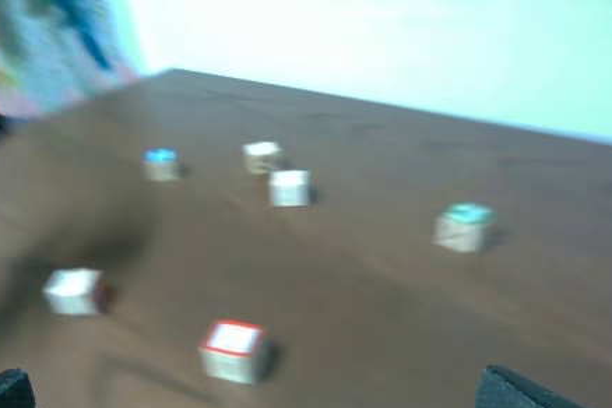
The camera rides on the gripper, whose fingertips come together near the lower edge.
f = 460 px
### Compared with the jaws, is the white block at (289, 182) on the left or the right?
right

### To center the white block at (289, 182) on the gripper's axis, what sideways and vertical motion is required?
4 cm right and 8 cm down

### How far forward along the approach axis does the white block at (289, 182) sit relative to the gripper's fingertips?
around 39 cm

